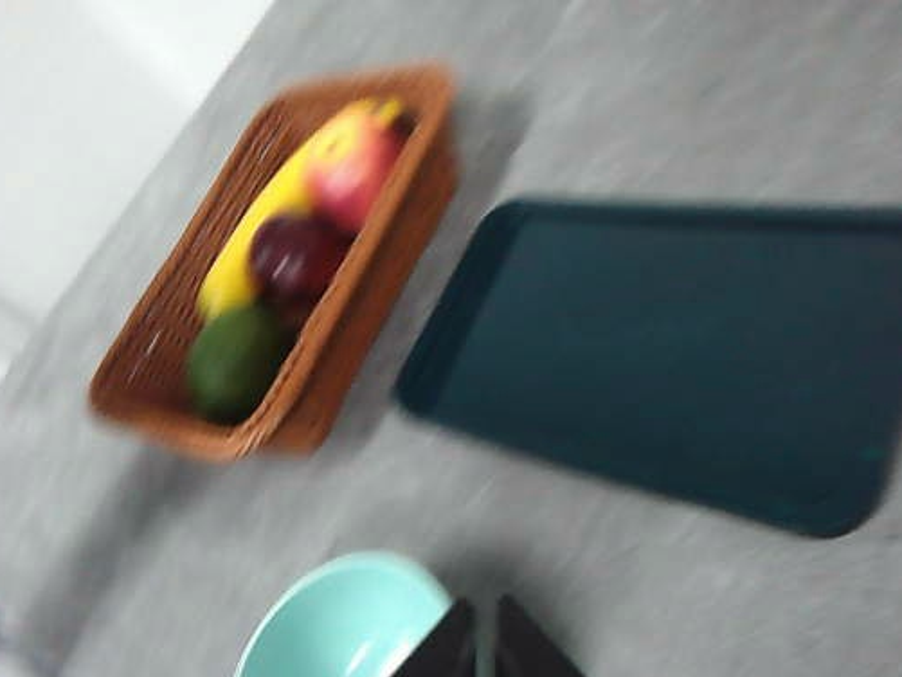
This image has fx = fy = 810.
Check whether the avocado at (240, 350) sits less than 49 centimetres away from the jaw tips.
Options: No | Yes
Yes
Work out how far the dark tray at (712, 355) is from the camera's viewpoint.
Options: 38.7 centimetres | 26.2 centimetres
38.7 centimetres
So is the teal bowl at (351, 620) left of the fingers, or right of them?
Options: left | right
left
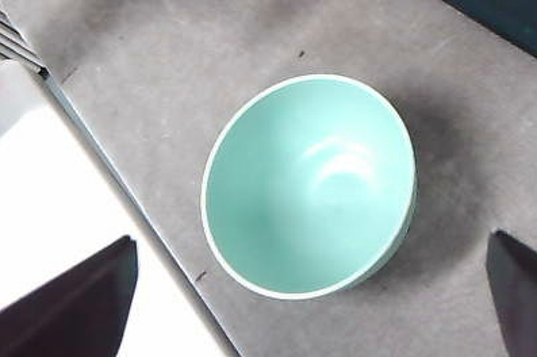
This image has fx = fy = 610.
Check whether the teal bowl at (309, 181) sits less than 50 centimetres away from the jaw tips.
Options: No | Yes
Yes
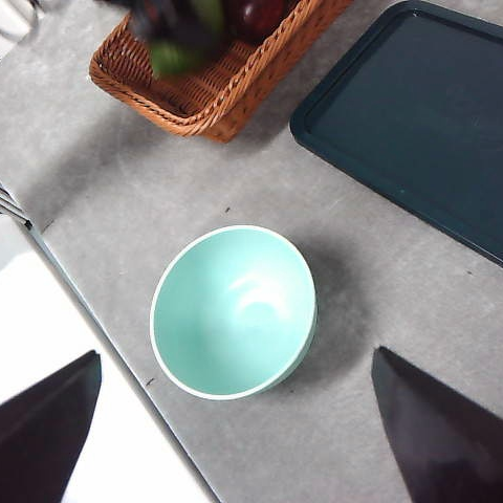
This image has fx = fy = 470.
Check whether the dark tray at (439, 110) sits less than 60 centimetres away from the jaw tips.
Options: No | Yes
Yes
